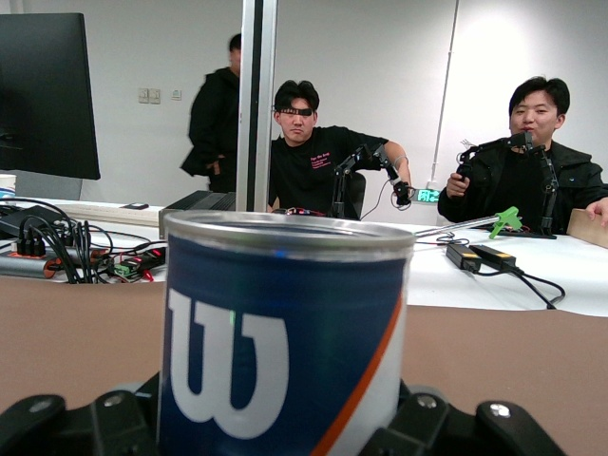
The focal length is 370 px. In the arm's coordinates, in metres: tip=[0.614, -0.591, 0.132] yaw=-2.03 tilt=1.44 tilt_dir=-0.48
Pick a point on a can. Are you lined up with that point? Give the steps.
Can: at (286, 306)
Going straight down, the gripper lands at: (283, 371)
Error right in the image ≈ 0.000 m
Error up in the image ≈ -0.065 m, after correcting for the viewing angle (in raw pixels, the point is above the landing spot)
Image right, in the arm's axes = (cos(yaw), sin(yaw)) = (cos(-2.03), sin(-2.03)) = (-0.443, -0.896)
Image up, in the arm's axes = (-sin(yaw), cos(yaw)) = (0.896, -0.443)
Move = error right * image right + error up * image up = 0.000 * (-0.443, -0.896) + (-0.065) * (0.896, -0.443) = (-0.058, 0.029) m
Goal = tip + move = (0.614, -0.591) + (-0.058, 0.029) = (0.556, -0.562) m
Length of the move = sqrt((-0.058)^2 + 0.029^2) = 0.065 m
Lined up (within 0.02 m)? 0.065 >= 0.02, so no
